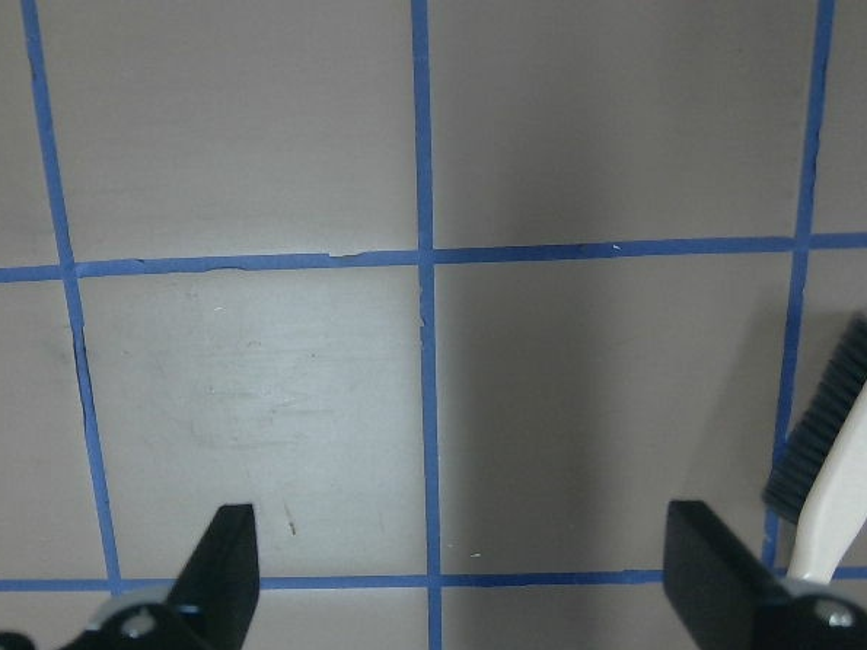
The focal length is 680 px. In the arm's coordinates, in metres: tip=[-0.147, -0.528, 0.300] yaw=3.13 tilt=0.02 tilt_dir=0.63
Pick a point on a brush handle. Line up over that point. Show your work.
Brush handle: pixel (832, 516)
Spot straight below the gripper: (448, 307)
Error right in the picture: about 0.234 m
Error up in the picture: about -0.124 m
Picture right, in the arm's axes = (cos(yaw), sin(yaw)) = (cos(3.13), sin(3.13)) = (-1.000, 0.012)
Picture up, in the arm's axes = (-sin(yaw), cos(yaw)) = (-0.012, -1.000)
Move = error right * picture right + error up * picture up = 0.234 * (-1.000, 0.012) + (-0.124) * (-0.012, -1.000) = (-0.233, 0.127) m
New position = tip + move = (-0.147, -0.528) + (-0.233, 0.127) = (-0.380, -0.401) m
Distance to move = sqrt((-0.233)^2 + 0.127^2) = 0.265 m
Lined up already (within 0.02 m)? 0.265 >= 0.02, so no
